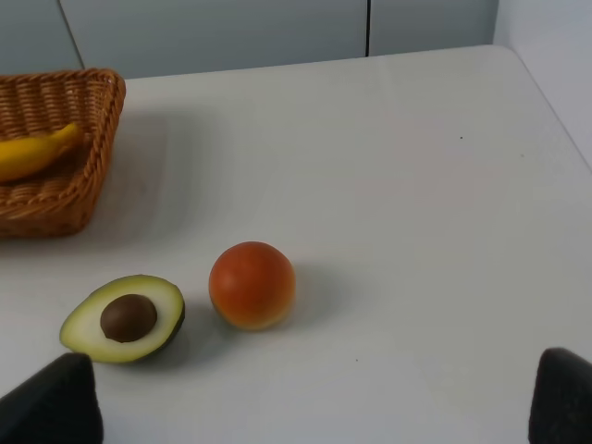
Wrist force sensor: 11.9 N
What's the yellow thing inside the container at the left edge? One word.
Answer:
Banana
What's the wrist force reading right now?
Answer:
The wrist force sensor reads 11.9 N.
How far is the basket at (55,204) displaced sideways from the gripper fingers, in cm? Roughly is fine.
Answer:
Left: 19 cm.
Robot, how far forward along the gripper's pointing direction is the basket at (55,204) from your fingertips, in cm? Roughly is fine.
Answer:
31 cm.
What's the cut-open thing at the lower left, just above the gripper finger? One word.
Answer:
Avocado
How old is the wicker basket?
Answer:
I can't tell its age from a photo.
